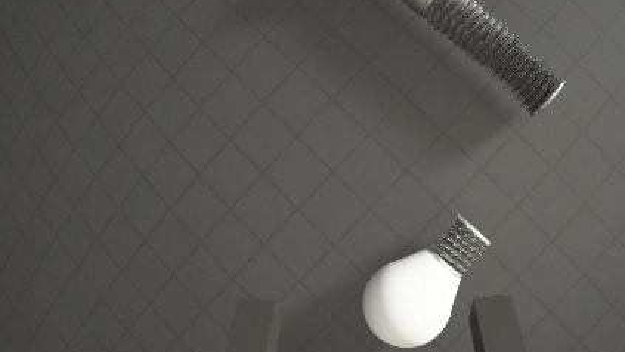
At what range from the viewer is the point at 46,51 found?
219 millimetres

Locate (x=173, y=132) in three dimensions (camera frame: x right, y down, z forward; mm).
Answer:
(-64, -20, 198)

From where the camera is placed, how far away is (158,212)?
198 millimetres

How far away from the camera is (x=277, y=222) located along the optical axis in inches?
7.32

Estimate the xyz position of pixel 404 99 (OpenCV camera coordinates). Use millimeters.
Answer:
(37, -31, 176)

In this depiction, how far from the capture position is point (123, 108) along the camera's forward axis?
20.4 cm

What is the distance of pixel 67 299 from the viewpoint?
0.691 feet

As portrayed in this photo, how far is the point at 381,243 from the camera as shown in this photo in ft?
0.579

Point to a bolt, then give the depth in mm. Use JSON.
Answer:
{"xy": [435, 2], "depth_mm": 154}

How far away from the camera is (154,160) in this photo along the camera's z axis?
0.200 meters

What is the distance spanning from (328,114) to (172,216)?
0.084 metres

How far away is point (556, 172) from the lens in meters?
0.162

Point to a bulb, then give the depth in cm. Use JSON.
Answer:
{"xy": [420, 289], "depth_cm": 14.4}
